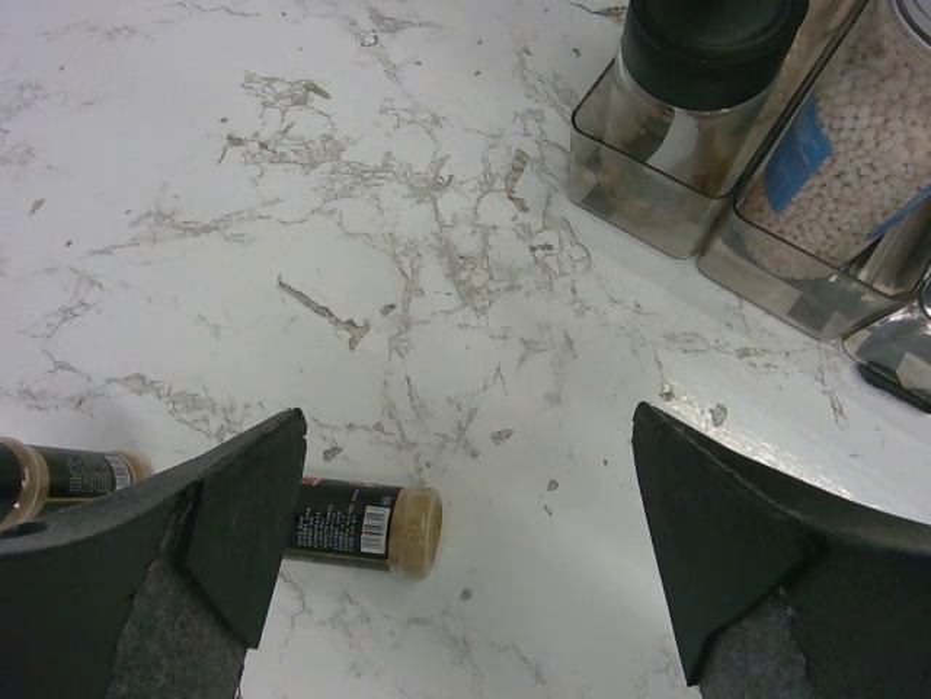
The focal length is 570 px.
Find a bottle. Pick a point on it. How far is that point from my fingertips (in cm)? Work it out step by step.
Where the fingertips would meet: at (467, 423), depth ≈ 14.9 cm
Bottle: at (360, 524), depth ≈ 23.9 cm
Forward = object depth − fingertip depth = 23.9 − 14.9 = 9.0 cm
Right of the fingertips ≈ -4.6 cm
Down from the fingertips ≈ 5.4 cm
Total distance = √(forward² + right² + down²) = √(9.0² + (-4.6)² + 5.4²) = 11.5 cm
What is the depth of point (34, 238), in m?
0.34
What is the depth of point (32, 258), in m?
0.34
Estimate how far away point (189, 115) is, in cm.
35.4
